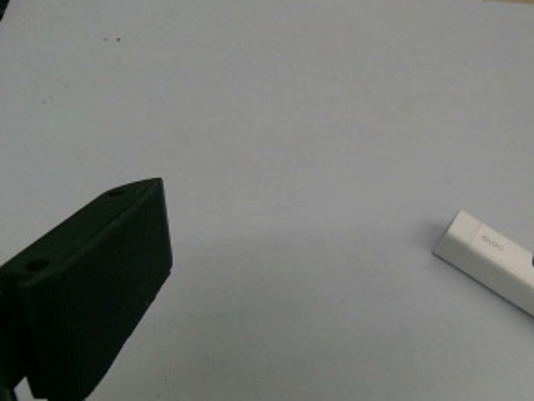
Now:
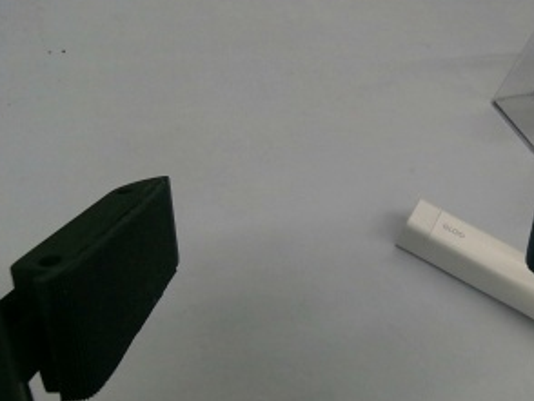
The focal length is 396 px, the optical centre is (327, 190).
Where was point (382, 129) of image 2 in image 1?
[420, 140]
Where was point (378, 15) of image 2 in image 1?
[418, 29]
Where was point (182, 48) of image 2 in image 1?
[230, 45]
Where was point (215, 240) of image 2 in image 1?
[259, 233]
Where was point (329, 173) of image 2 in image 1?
[369, 178]
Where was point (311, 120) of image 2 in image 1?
[352, 125]
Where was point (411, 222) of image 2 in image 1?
[450, 232]
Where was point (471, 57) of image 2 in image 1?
[506, 76]
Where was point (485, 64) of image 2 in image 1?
[520, 84]
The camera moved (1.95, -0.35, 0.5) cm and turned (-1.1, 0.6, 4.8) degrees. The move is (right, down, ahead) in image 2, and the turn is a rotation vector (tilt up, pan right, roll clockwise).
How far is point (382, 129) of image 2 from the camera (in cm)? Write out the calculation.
Match in image 1: (420, 140)
Lens distortion: small
Without the rotation = (420, 140) rotated by (1.1, -0.6, -4.8) degrees = (411, 125)
Disparity in x = 411 - 382 = 29 px
Pixels from centre = 411 - 327 = 84 px
Depth = (focal length * move right - pixels from centre * move ahead) / disparity = (396 * 1.95 - 84 * 0.5) / 29 = (772.2 - 42) / 29 = 730.2 / 29 = 25.2 cm
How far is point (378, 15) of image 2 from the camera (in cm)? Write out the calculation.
Match in image 1: (418, 29)
Lens distortion: small
Without the rotation = (418, 29) rotated by (1.1, -0.6, -4.8) degrees = (400, 13)
Disparity in x = 400 - 378 = 22 px
Pixels from centre = 400 - 327 = 73 px
Depth = (focal length * move right - pixels from centre * move ahead) / disparity = (396 * 1.95 - 73 * 0.5) / 22 = (772.2 - 36.5) / 22 = 735.7 / 22 = 33.4 cm
